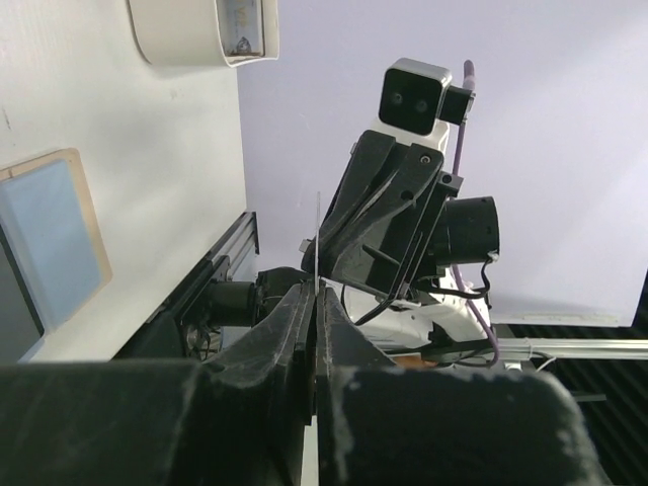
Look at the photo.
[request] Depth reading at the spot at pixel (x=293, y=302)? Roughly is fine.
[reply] The camera is 12 cm from the spot at pixel (x=293, y=302).
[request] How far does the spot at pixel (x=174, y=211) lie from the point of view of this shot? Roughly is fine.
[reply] The spot at pixel (x=174, y=211) sits about 44 cm away.
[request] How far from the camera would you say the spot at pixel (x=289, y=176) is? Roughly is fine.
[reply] Somewhere near 79 cm.
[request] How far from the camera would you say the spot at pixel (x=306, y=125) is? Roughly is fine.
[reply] Its depth is about 75 cm.
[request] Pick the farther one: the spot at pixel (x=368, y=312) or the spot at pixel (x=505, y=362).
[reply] It would be the spot at pixel (x=505, y=362).
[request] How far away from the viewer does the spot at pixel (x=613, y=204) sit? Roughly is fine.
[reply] I'd estimate 81 cm.
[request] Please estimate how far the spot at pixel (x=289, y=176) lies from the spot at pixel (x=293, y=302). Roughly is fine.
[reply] Estimated: 69 cm.
